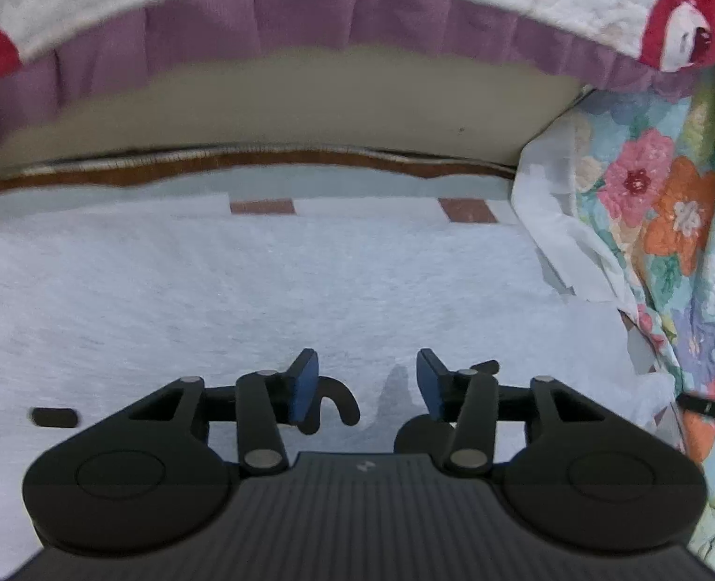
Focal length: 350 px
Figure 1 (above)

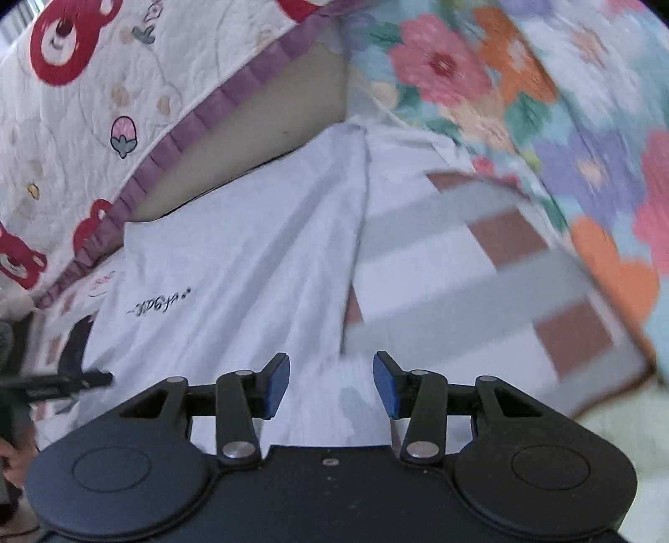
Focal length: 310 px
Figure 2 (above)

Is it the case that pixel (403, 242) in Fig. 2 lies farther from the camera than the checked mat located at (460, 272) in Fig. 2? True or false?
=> true
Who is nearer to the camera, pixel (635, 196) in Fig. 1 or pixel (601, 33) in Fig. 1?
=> pixel (601, 33) in Fig. 1
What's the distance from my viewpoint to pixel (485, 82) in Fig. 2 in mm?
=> about 356 millimeters
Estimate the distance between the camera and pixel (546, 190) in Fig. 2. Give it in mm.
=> about 312 millimeters
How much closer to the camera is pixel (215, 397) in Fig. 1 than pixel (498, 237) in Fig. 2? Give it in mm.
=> 236 millimeters
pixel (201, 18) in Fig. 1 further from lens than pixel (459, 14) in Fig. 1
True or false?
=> false
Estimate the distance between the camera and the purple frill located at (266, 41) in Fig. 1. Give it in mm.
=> about 161 millimeters
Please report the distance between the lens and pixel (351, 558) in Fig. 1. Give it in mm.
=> about 38 millimeters
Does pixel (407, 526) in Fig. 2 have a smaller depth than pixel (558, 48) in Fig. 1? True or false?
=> true
